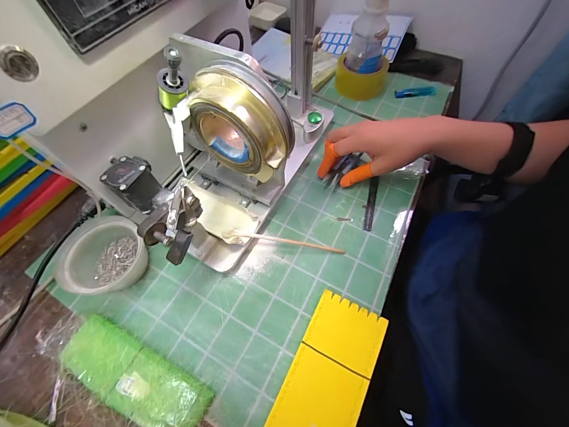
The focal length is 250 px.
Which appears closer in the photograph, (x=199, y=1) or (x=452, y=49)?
(x=199, y=1)

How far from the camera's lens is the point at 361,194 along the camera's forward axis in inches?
15.62

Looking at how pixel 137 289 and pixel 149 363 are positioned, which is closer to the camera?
pixel 149 363

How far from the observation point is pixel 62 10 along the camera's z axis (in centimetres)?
18.0

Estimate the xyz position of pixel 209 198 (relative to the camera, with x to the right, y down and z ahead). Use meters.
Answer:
(-0.113, -0.023, 0.373)

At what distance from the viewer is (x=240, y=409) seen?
26.6 centimetres

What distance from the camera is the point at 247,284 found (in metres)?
0.331

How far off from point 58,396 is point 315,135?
0.476 meters

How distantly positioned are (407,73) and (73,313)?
721 millimetres

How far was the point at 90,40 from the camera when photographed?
20.2 centimetres

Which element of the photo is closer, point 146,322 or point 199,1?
point 199,1

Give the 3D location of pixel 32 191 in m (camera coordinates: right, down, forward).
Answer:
(-0.359, -0.032, 0.354)

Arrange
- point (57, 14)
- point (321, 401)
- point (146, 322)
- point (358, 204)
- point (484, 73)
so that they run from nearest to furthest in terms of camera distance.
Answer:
point (57, 14) → point (321, 401) → point (146, 322) → point (358, 204) → point (484, 73)

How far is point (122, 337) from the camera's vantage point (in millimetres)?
293

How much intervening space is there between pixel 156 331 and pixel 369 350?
0.254 m

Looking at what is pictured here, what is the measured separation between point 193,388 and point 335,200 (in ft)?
0.988

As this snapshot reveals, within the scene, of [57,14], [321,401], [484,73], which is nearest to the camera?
[57,14]

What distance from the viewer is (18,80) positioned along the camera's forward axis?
179 millimetres

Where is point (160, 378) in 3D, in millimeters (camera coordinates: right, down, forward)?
(-136, 181, 272)

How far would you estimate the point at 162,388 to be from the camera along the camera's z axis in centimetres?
26.8

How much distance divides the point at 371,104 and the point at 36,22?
0.484 meters

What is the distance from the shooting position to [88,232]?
0.324m

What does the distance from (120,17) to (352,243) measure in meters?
0.349
